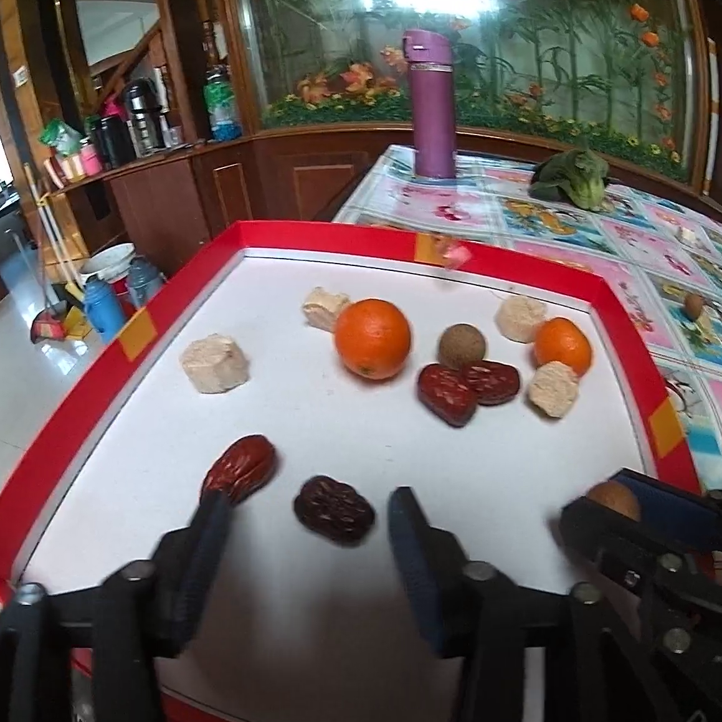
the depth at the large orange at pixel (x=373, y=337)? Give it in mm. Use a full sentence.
The z-distance from the camera to the large orange at pixel (x=373, y=337) is 148 millimetres.
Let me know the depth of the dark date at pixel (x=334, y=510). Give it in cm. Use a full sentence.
Measured from the camera, the dark date at pixel (x=334, y=510) is 11.5 centimetres away.
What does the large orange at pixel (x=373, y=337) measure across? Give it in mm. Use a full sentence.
The physical width of the large orange at pixel (x=373, y=337) comes out to 32 millimetres.
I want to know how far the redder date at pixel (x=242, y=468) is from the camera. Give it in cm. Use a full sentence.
From the viewpoint of this photo, the redder date at pixel (x=242, y=468) is 12.8 centimetres away.
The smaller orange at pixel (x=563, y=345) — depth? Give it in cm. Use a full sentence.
Relative to the camera, the smaller orange at pixel (x=563, y=345) sits at a depth of 14.7 centimetres.
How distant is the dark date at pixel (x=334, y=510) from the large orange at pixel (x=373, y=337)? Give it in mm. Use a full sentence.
A string stretched from the large orange at pixel (x=373, y=337) to the dark date at pixel (x=334, y=510) would measure 70 millimetres.
